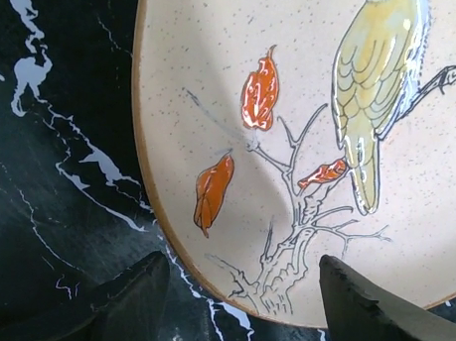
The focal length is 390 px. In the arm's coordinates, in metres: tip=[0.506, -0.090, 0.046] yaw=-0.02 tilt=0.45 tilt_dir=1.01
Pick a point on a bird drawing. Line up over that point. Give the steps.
Bird drawing: at (382, 46)
Where the gripper would land: (243, 254)
Offset right in the image ≈ 0.052 m
Offset up in the image ≈ 0.075 m
Image right, in the arm's axes = (cos(yaw), sin(yaw)) = (cos(-0.02), sin(-0.02)) = (1.000, -0.020)
Image up, in the arm's axes = (-sin(yaw), cos(yaw)) = (0.020, 1.000)
Move = offset right * image right + offset up * image up = 0.052 * (1.000, -0.020) + 0.075 * (0.020, 1.000) = (0.053, 0.074) m
New position = tip + move = (0.506, -0.090) + (0.053, 0.074) = (0.559, -0.016) m
Distance to move = sqrt(0.053^2 + 0.074^2) = 0.091 m
Lined up already (within 0.02 m)? 0.091 >= 0.02, so no
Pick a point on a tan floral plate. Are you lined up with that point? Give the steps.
Tan floral plate: at (365, 115)
Where the gripper would land: (243, 254)
Offset right in the image ≈ 0.049 m
Offset up in the image ≈ 0.050 m
Image right, in the arm's axes = (cos(yaw), sin(yaw)) = (cos(-0.02), sin(-0.02)) = (1.000, -0.020)
Image up, in the arm's axes = (-sin(yaw), cos(yaw)) = (0.020, 1.000)
Move = offset right * image right + offset up * image up = 0.049 * (1.000, -0.020) + 0.050 * (0.020, 1.000) = (0.050, 0.049) m
New position = tip + move = (0.506, -0.090) + (0.050, 0.049) = (0.556, -0.041) m
Distance to move = sqrt(0.050^2 + 0.049^2) = 0.070 m
Lined up (within 0.02 m)? 0.070 >= 0.02, so no
